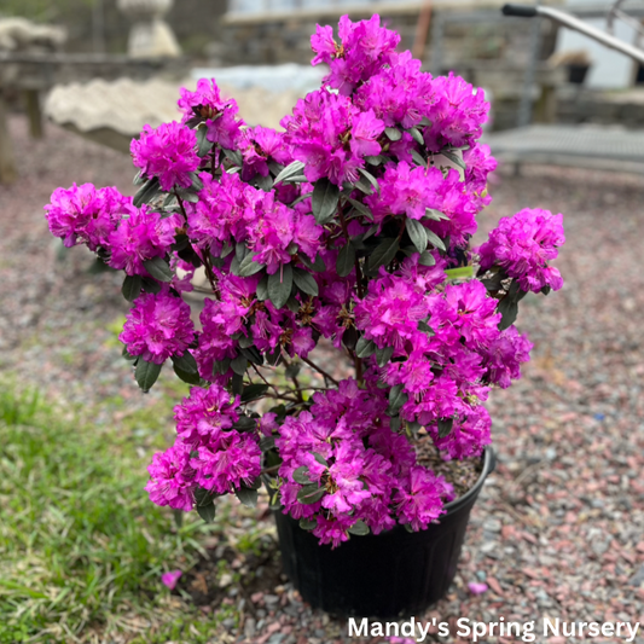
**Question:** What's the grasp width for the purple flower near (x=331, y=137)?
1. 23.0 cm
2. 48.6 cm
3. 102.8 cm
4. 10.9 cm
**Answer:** 4

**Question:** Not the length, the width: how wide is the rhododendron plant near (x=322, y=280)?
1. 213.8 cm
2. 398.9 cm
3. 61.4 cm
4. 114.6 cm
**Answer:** 3

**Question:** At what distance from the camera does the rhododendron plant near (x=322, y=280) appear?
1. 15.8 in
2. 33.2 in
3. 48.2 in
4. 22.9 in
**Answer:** 3

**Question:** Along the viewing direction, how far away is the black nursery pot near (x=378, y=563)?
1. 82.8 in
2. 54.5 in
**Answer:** 2

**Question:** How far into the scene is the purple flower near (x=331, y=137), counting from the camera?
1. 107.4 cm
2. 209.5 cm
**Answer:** 1

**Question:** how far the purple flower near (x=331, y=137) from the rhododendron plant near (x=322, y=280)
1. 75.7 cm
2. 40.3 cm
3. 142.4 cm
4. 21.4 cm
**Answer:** 4

